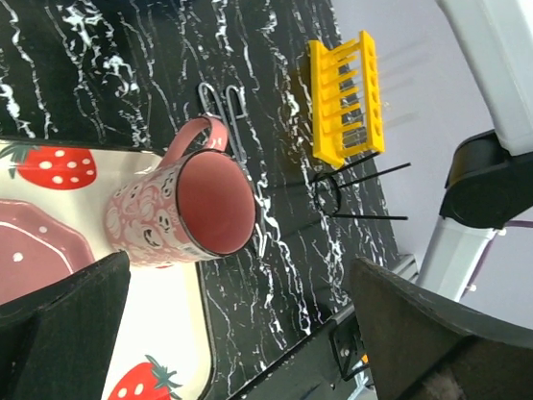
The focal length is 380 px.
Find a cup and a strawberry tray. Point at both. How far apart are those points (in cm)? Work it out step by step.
Cup: pixel (189, 212), depth ≈ 37.6 cm
Strawberry tray: pixel (159, 372), depth ≈ 36.1 cm
Offset in the image plane ≈ 15.8 cm
Depth offset = 37.6 − 36.1 = 1.5 cm
Total distance = √(offset in the image plane² + depth offset²) = √(15.8² + 1.5²) = 15.9 cm
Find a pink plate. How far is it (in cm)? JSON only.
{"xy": [4, 250], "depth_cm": 27.8}
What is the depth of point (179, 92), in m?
0.449
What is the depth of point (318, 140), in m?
0.641
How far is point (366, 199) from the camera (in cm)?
75.5
